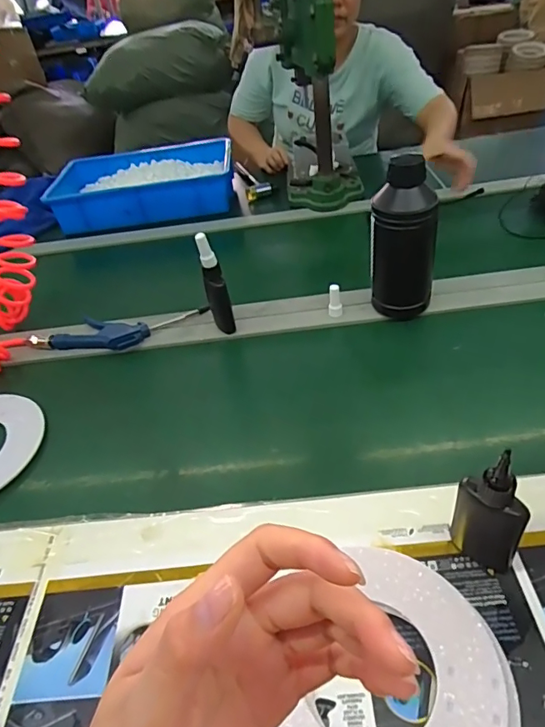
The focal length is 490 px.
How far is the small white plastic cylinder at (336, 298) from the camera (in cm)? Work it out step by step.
Edge pixels: (335, 283), (335, 317)
Real size ≈ 5.1 cm
Size in pixels = 317 − 283 = 34 px
Distance from the camera = focal length × real size ÷ size in pixels = 490 × 5.1 ÷ 34 = 73.5 cm
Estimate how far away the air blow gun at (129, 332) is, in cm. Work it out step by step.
Edge pixels: (27, 344), (209, 307)
Real size ≈ 29.3 cm
Size in pixels = √((209 − 27)² + (344 − 307)²) = 186 px
Distance from the camera = focal length × real size ÷ size in pixels = 490 × 29.3 ÷ 186 = 77.2 cm
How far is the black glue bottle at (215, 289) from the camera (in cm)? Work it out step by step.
Edge pixels: (202, 232), (227, 334)
Real size ≈ 15.3 cm
Size in pixels = √((227 − 202)² + (334 − 232)²) = 105 px
Distance from the camera = focal length × real size ÷ size in pixels = 490 × 15.3 ÷ 105 = 71.4 cm
